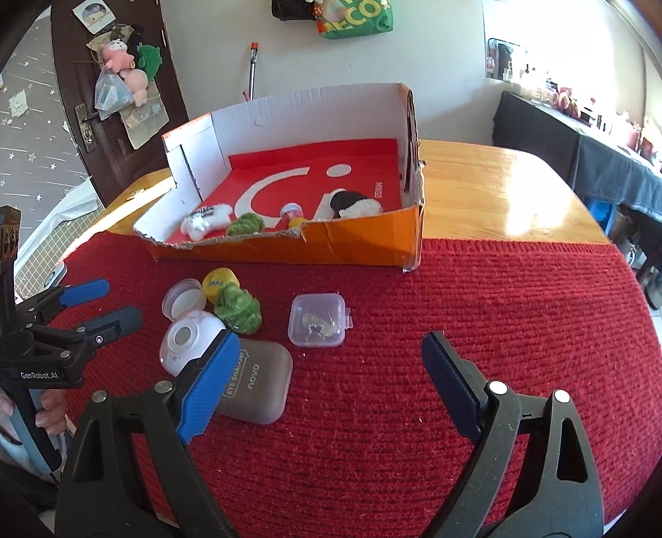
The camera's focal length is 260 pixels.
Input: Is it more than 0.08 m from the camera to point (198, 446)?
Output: yes
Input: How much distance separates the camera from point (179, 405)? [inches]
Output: Around 2.4 in.
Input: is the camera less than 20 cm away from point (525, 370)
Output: yes
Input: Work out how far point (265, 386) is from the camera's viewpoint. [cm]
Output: 11.9 cm or so.
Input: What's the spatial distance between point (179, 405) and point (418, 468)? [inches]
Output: 4.4 in
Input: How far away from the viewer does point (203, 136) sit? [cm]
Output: Its depth is about 29.8 cm.
